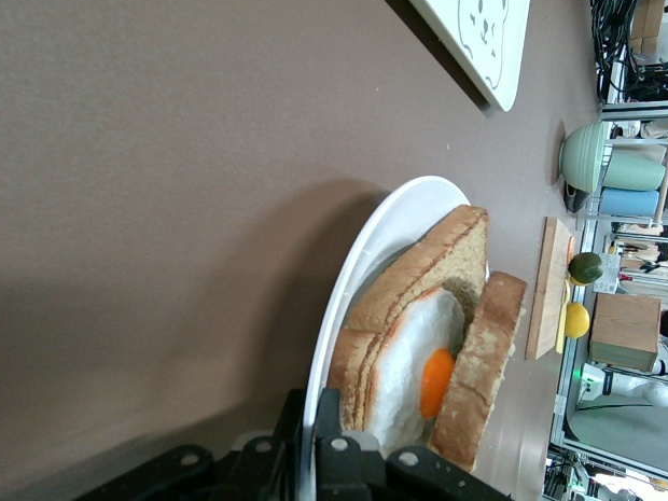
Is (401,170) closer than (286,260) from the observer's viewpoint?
No

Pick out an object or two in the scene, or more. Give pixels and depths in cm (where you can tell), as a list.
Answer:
- fried egg (427, 376): 18.5 cm
- plate (367, 251)

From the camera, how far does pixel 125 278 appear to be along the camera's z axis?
115 mm

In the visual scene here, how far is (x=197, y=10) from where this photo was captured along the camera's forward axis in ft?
0.404

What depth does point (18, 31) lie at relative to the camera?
90 millimetres

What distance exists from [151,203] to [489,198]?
0.339 metres

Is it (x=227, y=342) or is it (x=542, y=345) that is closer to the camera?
(x=227, y=342)

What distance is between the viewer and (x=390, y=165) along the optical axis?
0.228 m

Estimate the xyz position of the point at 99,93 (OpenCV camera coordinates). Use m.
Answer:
(-0.058, -0.039, 0.104)

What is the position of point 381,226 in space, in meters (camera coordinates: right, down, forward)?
(0.020, -0.010, 0.171)

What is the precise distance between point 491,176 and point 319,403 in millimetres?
316

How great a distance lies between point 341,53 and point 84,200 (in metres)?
0.124

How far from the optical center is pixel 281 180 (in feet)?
0.525

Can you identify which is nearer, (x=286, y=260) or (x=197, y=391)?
(x=197, y=391)

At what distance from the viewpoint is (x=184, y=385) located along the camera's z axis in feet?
0.441

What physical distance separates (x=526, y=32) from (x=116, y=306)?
0.486 meters

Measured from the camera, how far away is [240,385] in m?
0.154

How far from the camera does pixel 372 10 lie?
0.647 feet
